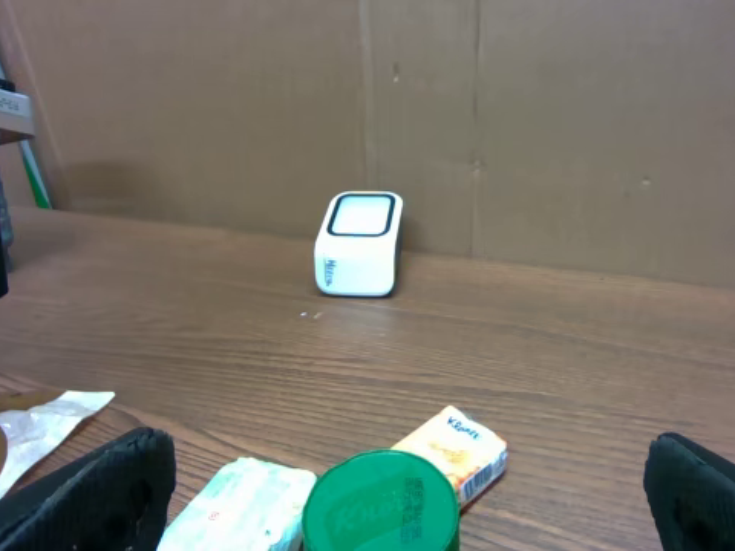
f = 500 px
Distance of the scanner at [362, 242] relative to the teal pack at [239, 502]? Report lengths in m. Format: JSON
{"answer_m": 0.312}
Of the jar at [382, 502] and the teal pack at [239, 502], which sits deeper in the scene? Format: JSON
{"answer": "teal pack"}
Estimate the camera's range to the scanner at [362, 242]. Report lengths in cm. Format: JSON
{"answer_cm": 54.3}
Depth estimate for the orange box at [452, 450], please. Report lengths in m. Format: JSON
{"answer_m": 0.309}
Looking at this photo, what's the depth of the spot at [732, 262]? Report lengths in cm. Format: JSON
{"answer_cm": 50.8}
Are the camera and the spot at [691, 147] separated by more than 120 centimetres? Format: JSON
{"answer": false}
